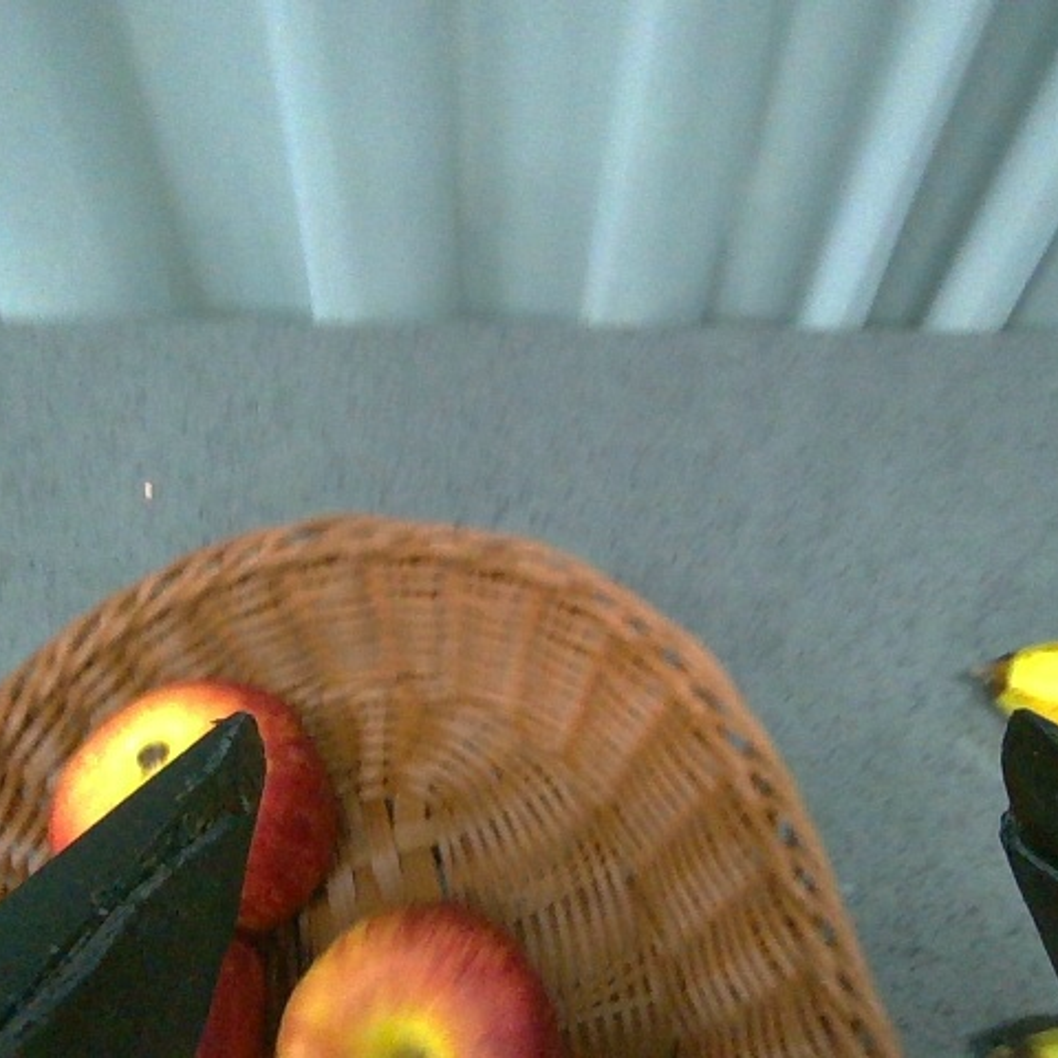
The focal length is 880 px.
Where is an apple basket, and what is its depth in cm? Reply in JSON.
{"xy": [547, 759], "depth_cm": 28.8}
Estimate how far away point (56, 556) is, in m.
0.347
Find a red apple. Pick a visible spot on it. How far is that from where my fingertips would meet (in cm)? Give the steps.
Where the fingertips would meet: pixel (616, 727), depth ≈ 10.2 cm
Red apple: pixel (424, 979), depth ≈ 18.9 cm
Forward = object depth − fingertip depth = 18.9 − 10.2 = 8.7 cm
Right of the fingertips ≈ -3.4 cm
Down from the fingertips ≈ 7.3 cm
Straight-line distance = √(forward² + right² + down²) = √(8.7² + (-3.4)² + 7.3²) = 11.9 cm
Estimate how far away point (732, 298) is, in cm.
48.1
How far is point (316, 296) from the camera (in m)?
0.437
